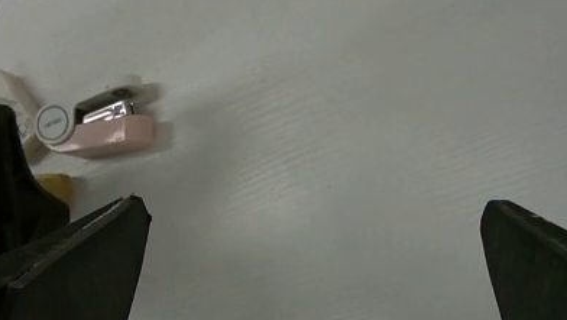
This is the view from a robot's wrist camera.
distance from fingertips to the stapler located at <100, 125>: 21.5 centimetres
